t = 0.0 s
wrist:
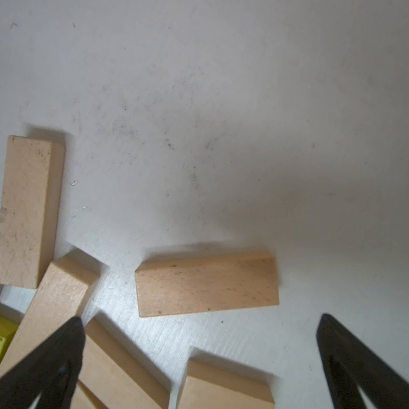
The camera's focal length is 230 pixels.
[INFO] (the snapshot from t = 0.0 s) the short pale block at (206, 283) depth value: 15.2 centimeters
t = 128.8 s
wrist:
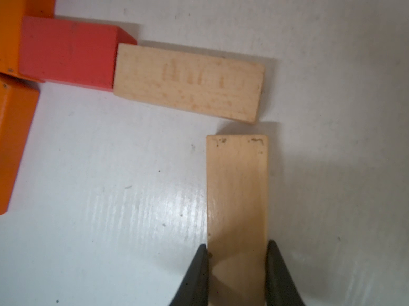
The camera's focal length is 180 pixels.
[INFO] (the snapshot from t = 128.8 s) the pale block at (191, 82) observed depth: 8.5 centimeters
